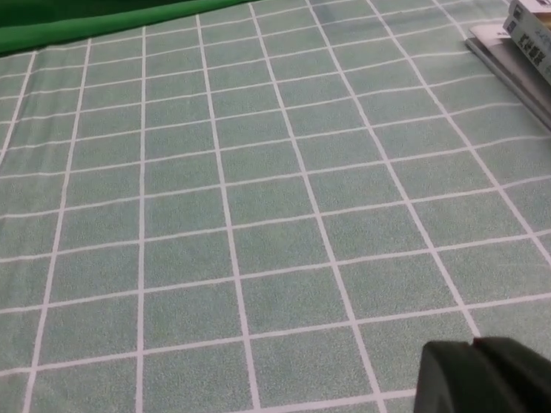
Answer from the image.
For the surface at column 497, row 315 versus the surface at column 414, row 119, closer to the camera is the surface at column 497, row 315.
In this image, the depth of the surface at column 433, row 288 is roughly 31 cm.
From where the picture was taken, the surface at column 210, row 208 is about 37 cm away.
The surface at column 217, row 393 appears at a camera distance of 27 cm.
distance from the surface at column 408, row 311 to the surface at column 487, row 41 is roughly 26 cm
Weighing the surface at column 487, row 41 against the surface at column 408, row 311 for camera distance, the nearer is the surface at column 408, row 311.
The straight-line distance between the surface at column 433, row 288 and the surface at column 497, row 315 is 3 cm.
The direct distance between the surface at column 217, row 393 and the surface at column 414, row 119 works out to 23 cm.
